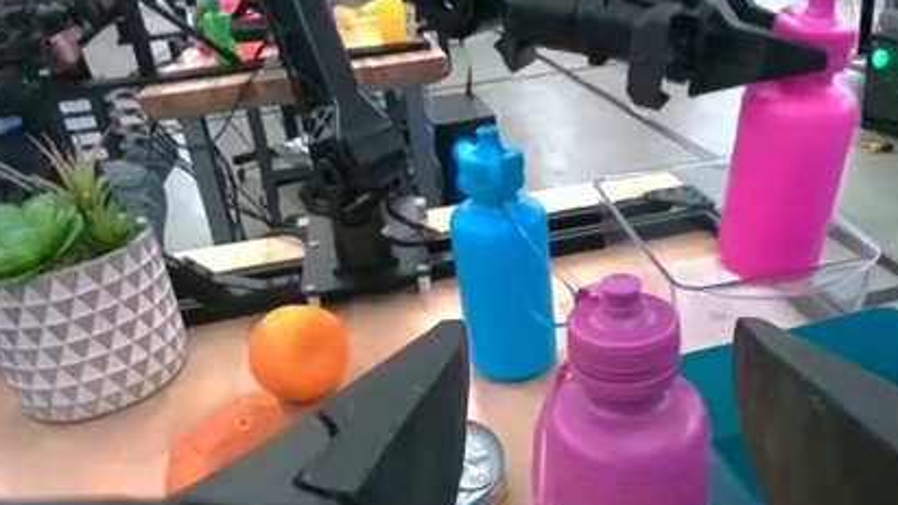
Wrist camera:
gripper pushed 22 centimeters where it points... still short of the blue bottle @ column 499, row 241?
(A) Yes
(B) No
A
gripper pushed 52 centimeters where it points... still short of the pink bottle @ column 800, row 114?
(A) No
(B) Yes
A
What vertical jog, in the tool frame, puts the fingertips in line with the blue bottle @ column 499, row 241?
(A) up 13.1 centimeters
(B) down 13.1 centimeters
B
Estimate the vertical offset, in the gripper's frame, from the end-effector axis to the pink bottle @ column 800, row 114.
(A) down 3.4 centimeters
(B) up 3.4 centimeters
A
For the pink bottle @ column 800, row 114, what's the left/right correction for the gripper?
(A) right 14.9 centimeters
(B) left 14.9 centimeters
A
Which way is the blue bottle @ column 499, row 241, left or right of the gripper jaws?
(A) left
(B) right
A
